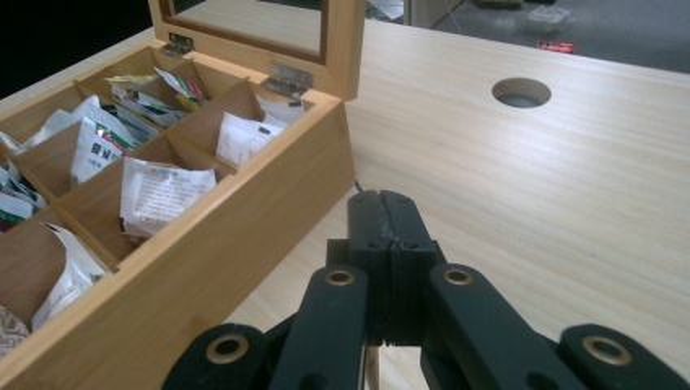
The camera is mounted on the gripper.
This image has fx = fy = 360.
<question>Write the position of the lid relative to the camera as x, y, z, in cm, using the axes x right, y down, z forward.</question>
<answer>(-6.2, -11.6, 25.5)</answer>
<question>Estimate the camera-relative 3D coordinates of the white printed sachet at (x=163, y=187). Units: cm. Axes: x right, y down, z forward.</question>
<answer>(-10.8, -0.4, 21.1)</answer>
<question>With the camera at the origin and axes x right, y down, z forward, what are the coordinates of the hinge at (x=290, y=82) in cm?</question>
<answer>(-3.7, -7.7, 24.0)</answer>
